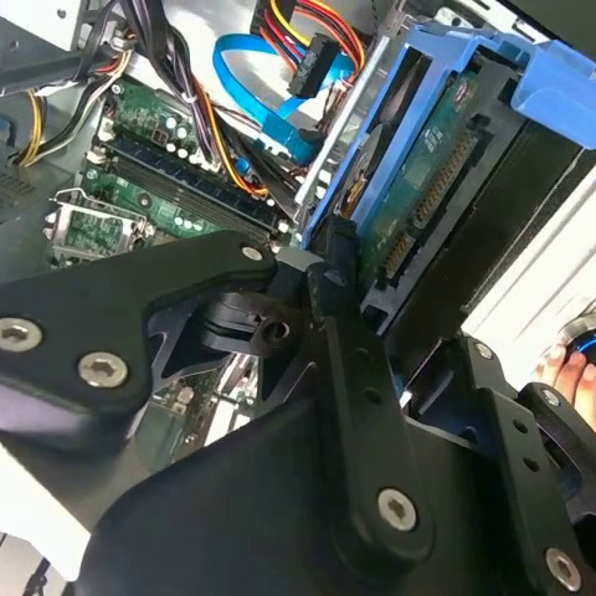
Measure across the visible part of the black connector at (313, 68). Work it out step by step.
Real span ≈ 2.4 cm
Edge pixels: (299, 97), (329, 37)
Apparent span = √((329 − 299)² + (97 − 37)²) = 67 px
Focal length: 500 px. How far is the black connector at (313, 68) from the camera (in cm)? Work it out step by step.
Distance from the camera = focal length × real span ÷ apparent span = 500 × 2.4 ÷ 67 = 17.9 cm
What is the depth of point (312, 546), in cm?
6.1
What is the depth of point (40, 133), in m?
0.344
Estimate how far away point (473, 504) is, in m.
0.078
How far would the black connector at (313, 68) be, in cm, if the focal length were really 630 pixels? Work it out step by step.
Distance from the camera = focal length × real span ÷ apparent span = 630 × 2.4 ÷ 67 = 22.6 cm
